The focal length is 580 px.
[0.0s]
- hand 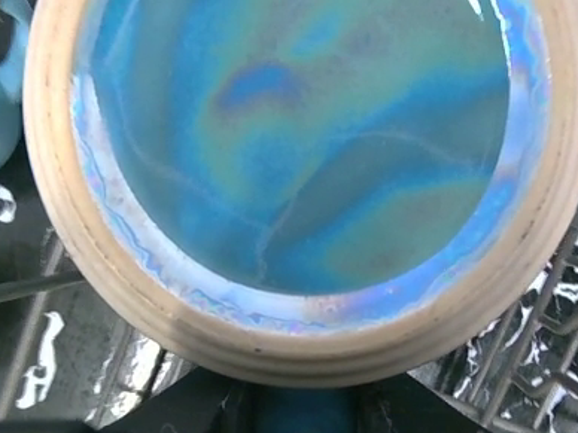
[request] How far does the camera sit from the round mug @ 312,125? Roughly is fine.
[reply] Roughly 90 mm.
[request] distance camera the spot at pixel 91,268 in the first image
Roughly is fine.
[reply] Roughly 89 mm.
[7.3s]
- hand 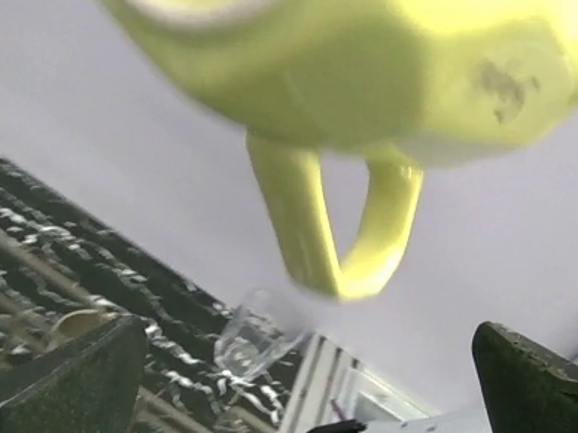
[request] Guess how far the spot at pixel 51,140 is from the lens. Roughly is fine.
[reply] Roughly 801 mm.
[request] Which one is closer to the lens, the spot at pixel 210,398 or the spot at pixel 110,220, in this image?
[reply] The spot at pixel 210,398.
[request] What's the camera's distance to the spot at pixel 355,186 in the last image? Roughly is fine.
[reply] Roughly 716 mm.
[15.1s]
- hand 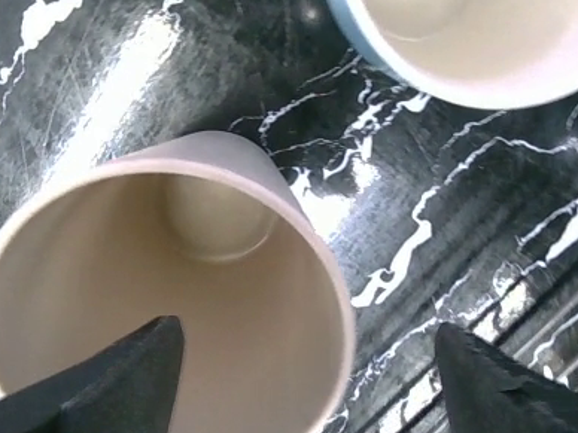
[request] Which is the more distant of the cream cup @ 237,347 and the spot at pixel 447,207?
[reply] The spot at pixel 447,207.
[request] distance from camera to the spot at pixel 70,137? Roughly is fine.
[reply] Roughly 247 mm.
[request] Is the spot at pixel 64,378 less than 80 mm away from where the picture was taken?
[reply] No.
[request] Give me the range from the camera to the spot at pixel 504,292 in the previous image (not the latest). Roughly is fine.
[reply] Roughly 738 mm.
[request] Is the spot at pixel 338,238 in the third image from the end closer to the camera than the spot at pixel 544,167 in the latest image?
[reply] Yes.
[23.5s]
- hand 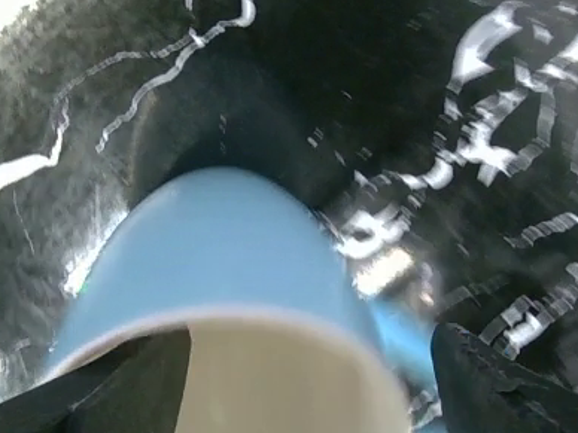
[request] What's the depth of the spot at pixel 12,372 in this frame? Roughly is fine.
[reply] Roughly 229 mm.
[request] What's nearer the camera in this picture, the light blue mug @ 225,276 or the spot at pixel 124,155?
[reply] The light blue mug @ 225,276.
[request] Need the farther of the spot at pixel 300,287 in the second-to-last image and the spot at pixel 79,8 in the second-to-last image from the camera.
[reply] The spot at pixel 79,8 in the second-to-last image.
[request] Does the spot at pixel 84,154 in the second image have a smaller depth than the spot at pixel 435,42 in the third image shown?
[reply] No.
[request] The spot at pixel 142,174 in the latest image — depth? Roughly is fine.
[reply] Roughly 199 mm.
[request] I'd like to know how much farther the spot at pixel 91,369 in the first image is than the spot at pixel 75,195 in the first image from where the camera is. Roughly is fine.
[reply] Roughly 193 mm.
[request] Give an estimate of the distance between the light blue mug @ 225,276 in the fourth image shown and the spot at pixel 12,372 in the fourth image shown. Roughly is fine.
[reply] Roughly 161 mm.
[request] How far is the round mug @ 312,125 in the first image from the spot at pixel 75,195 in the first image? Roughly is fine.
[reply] Roughly 38 mm.
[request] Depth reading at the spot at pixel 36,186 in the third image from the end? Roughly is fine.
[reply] Roughly 761 mm.
